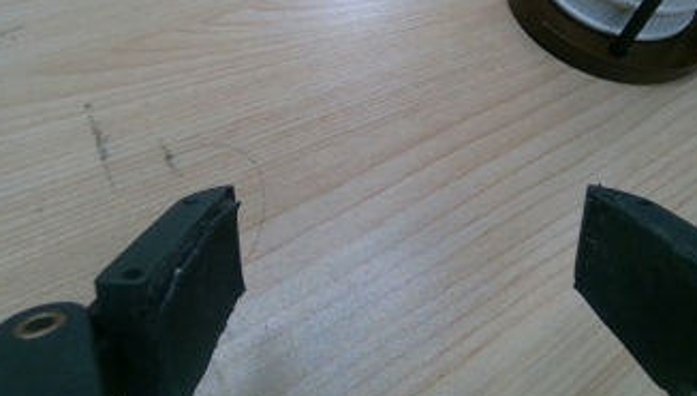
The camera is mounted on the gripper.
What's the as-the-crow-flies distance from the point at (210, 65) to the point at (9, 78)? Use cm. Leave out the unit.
7.8
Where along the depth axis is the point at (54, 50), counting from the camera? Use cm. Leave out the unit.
19.4
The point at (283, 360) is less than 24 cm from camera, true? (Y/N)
Y
